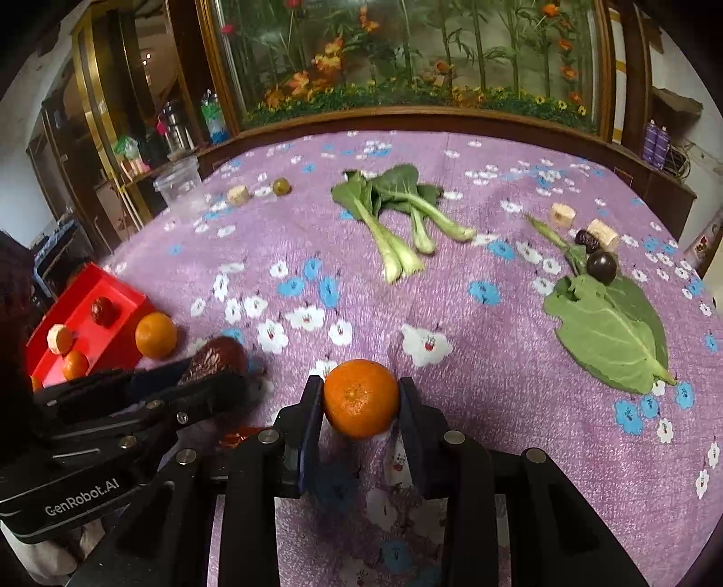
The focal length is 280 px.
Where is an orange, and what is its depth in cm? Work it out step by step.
Pixel: (360, 390)
Edge pixels: (323, 398), (398, 398)
Size in pixels = 398 - 323 = 75 px
True size ≈ 3.0 cm
Depth = focal length × true size / size in pixels = 280 × 3.0 / 75 = 11.2 cm
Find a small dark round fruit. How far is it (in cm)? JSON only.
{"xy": [279, 186], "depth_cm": 32.5}
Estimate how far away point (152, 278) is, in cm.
25.9
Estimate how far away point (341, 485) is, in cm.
10.9
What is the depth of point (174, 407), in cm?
8.7
